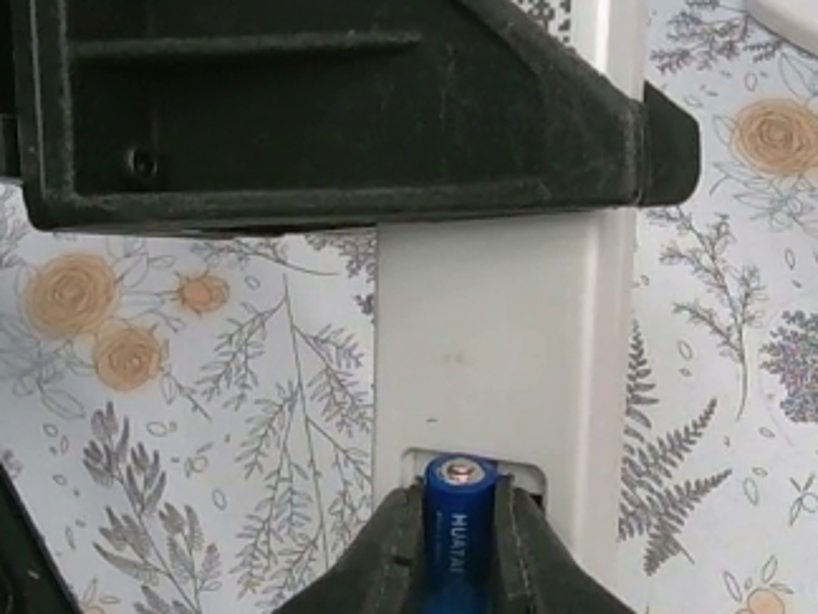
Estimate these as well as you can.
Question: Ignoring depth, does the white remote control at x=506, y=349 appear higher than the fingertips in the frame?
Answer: Yes.

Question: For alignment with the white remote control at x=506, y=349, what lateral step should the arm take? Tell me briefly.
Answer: Approximately 0.3 inches right.

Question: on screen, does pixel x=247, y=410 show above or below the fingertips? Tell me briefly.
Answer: Pixel x=247, y=410 appears above the fingertips in the shot.

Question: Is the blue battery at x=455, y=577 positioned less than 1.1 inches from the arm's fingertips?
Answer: yes

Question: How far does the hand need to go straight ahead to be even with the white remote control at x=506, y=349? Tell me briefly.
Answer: 0.5 inches along the approach axis.

